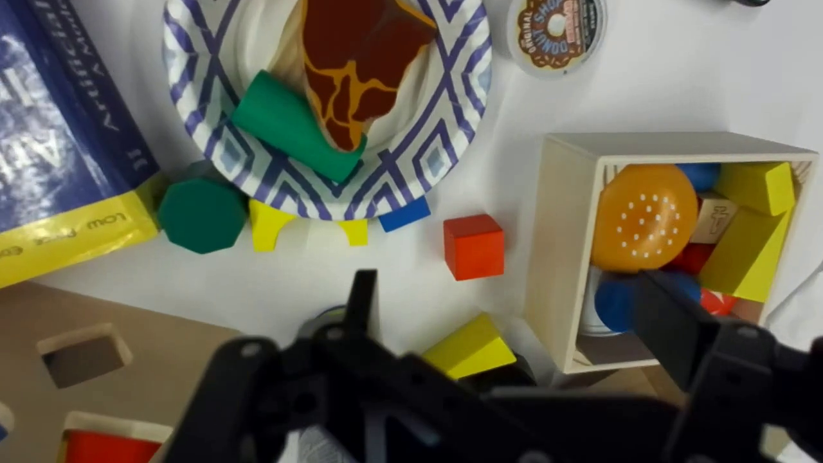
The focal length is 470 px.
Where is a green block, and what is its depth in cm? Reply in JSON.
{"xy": [272, 114], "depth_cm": 22.3}
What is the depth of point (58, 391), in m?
0.21
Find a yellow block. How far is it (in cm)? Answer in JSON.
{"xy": [472, 351], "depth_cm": 30.7}
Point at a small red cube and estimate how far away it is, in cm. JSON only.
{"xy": [472, 233], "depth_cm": 27.7}
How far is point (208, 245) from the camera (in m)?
0.23
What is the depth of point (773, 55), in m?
0.30
